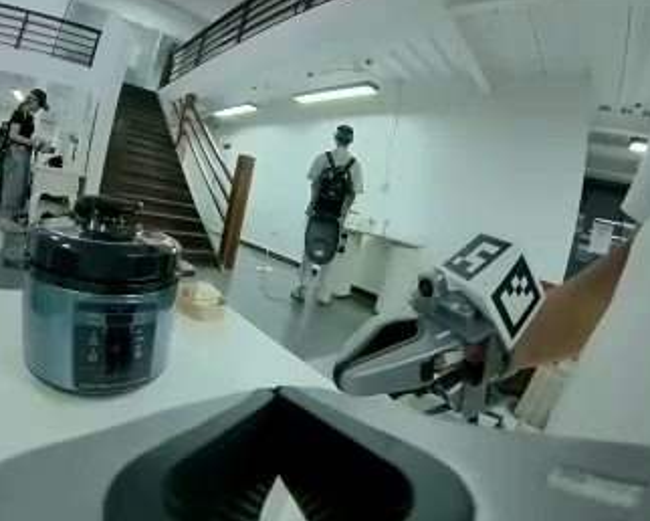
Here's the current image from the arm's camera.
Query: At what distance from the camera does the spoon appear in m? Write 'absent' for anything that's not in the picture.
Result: absent
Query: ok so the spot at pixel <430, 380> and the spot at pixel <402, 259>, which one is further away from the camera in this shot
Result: the spot at pixel <402, 259>
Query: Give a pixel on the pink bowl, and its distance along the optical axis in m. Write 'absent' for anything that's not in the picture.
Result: absent
